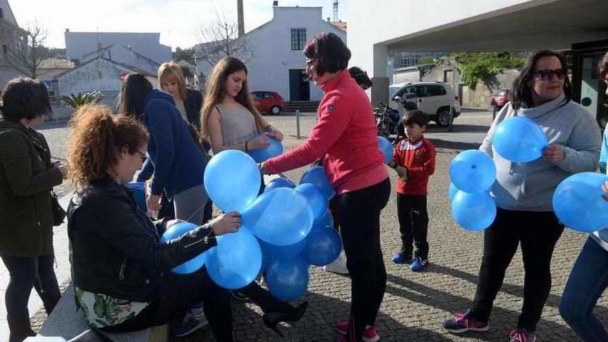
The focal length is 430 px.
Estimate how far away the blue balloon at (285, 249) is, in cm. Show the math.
Edge pixels: (261, 247), (304, 246)
Physical size: about 26.0 cm
Size in the image = sqrt((304 - 261)^2 + (247 - 246)^2) = 43 px
Depth = focal length * physical size / size in the image = 430 * 26.0 / 43 = 260.0 cm
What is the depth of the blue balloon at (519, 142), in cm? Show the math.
Edge pixels: (492, 140), (547, 140)
Physical size: about 30.6 cm
Size in the image = 547 - 492 = 55 px
Depth = focal length * physical size / size in the image = 430 * 30.6 / 55 = 239.2 cm
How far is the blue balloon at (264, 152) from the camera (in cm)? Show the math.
Edge pixels: (277, 139), (256, 162)
Physical size: about 23.3 cm
Size in the image = sqrt((277 - 256)^2 + (162 - 139)^2) = 31 px
Depth = focal length * physical size / size in the image = 430 * 23.3 / 31 = 323.2 cm
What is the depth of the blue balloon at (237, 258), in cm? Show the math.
Edge pixels: (240, 227), (240, 288)
Physical size: about 32.1 cm
Size in the image = 288 - 227 = 61 px
Depth = focal length * physical size / size in the image = 430 * 32.1 / 61 = 226.3 cm
